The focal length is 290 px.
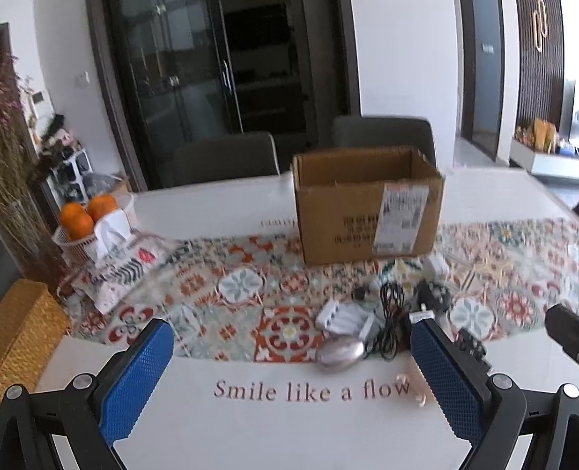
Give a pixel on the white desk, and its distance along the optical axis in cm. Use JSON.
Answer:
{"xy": [286, 460], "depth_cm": 24.5}

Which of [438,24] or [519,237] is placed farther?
[438,24]

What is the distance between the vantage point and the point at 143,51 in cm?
138.1

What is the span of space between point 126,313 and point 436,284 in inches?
20.91

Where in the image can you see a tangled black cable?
[391,319]

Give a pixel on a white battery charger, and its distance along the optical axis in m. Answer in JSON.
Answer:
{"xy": [345, 319], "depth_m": 0.391}

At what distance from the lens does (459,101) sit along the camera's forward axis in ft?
9.940

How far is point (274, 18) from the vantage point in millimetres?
2321

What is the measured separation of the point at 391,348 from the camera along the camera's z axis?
34.1 cm

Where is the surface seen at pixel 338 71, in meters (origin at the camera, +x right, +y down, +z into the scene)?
(0.292, -0.985, 1.517)

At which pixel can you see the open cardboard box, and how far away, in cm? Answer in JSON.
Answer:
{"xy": [368, 202], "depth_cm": 41.7}

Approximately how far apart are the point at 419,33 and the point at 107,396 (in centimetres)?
175.0

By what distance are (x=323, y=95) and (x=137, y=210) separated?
52.49 inches

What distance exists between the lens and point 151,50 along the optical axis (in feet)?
4.543

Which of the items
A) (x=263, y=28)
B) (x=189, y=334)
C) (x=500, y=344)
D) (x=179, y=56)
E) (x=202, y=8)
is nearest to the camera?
(x=500, y=344)

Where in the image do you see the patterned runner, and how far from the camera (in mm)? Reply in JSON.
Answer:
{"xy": [211, 296], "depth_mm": 470}

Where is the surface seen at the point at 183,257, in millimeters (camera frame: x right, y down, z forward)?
(-220, 47, 571)

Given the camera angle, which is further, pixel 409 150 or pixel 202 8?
pixel 202 8

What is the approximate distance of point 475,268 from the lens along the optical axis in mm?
437

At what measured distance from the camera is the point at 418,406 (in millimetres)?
272

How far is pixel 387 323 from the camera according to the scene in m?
0.356

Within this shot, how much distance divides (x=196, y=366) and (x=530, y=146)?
289.8 centimetres
